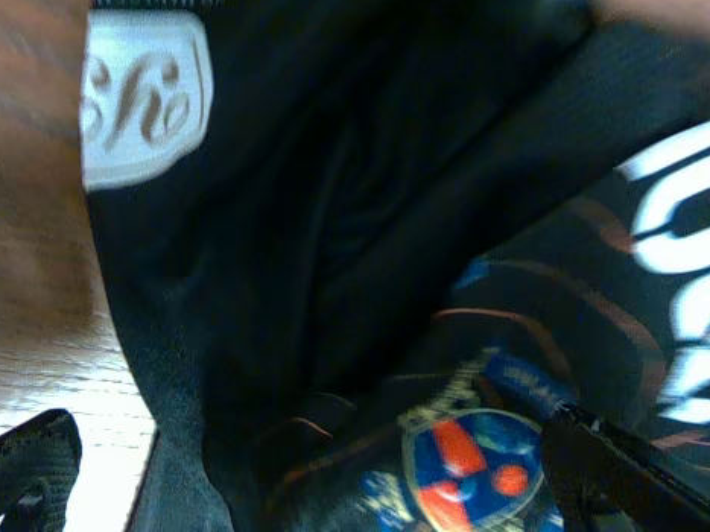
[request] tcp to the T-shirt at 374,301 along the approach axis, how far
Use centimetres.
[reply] 4.4 centimetres
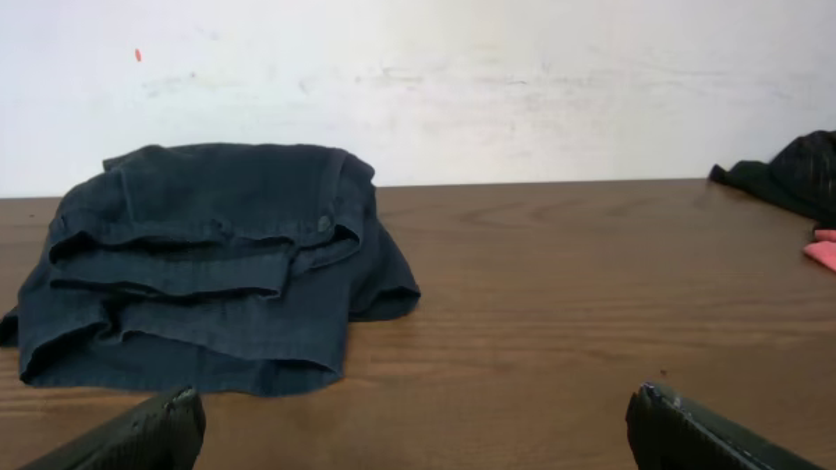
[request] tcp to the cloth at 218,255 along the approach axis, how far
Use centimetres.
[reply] 25.2 centimetres
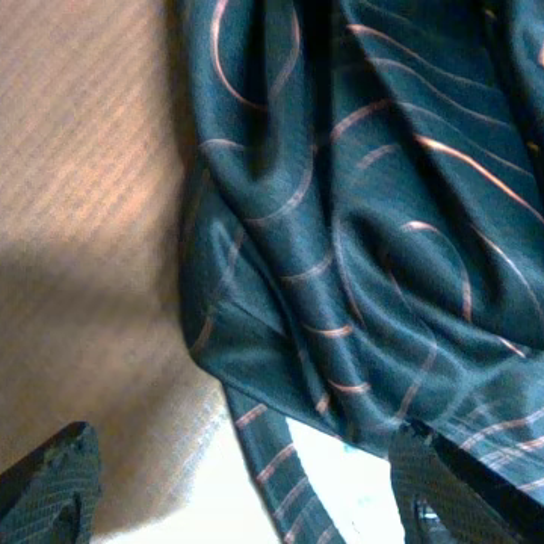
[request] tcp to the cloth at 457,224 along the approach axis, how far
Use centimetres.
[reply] 4.9 centimetres
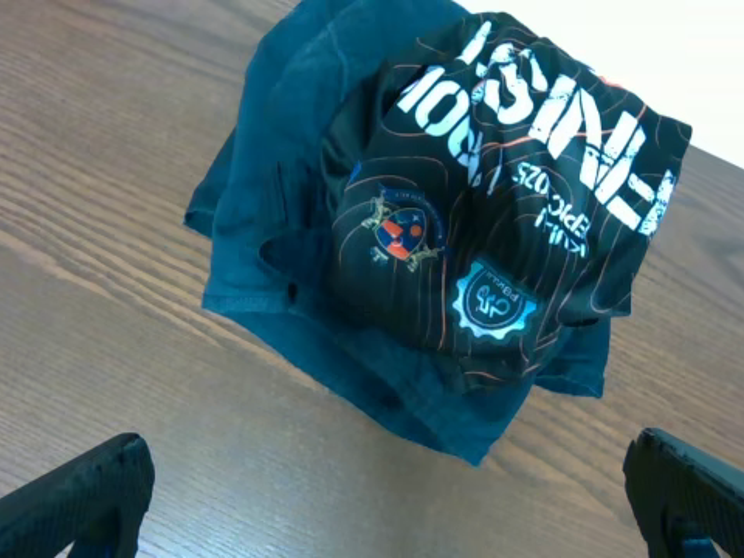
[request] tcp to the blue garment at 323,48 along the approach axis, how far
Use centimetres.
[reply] 29.5 centimetres
